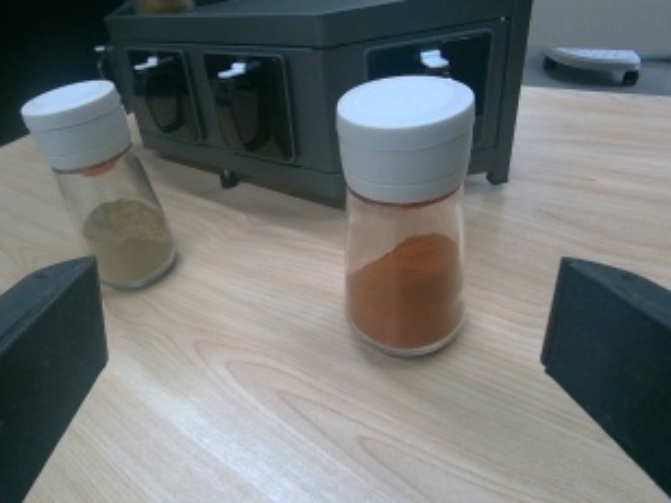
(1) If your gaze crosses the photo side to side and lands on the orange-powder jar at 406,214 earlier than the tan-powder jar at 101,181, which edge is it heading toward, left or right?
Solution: Left.
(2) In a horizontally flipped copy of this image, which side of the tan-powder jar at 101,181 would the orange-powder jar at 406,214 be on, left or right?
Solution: Left.
